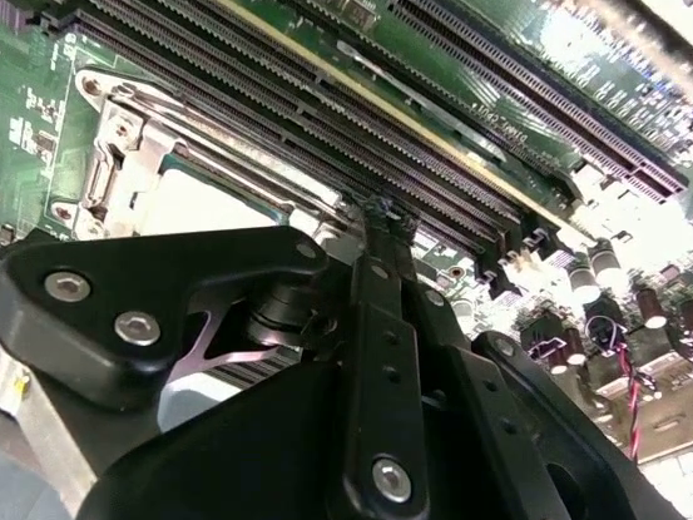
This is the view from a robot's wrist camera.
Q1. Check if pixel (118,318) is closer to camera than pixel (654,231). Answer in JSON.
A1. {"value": true}

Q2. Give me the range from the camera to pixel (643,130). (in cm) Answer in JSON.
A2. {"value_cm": 12.9}

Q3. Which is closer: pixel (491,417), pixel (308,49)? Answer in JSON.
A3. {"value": "pixel (491,417)"}

